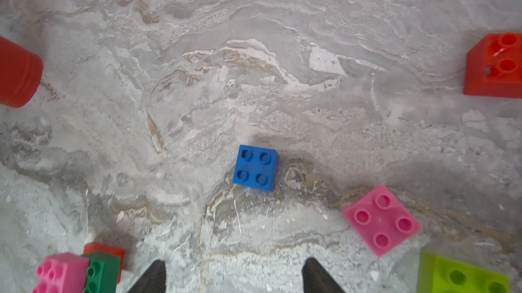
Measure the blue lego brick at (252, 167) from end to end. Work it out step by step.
Physical span ~ 3.5 cm
Opposite edges: (236, 165), (276, 171)
Span in the image = sqrt((276 - 236)**2 + (171 - 165)**2) = 40 px
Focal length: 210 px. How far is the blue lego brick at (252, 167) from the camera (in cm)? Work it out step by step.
Distance from the camera = focal length * physical span / span in the image = 210 * 3.5 / 40 = 18.4 cm
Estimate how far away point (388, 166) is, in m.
0.163
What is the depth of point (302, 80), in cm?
20.0
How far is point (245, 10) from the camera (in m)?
0.238
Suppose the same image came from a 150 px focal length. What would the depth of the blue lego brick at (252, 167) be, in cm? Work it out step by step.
Distance from the camera = focal length * physical span / span in the image = 150 * 3.5 / 40 = 13.1 cm
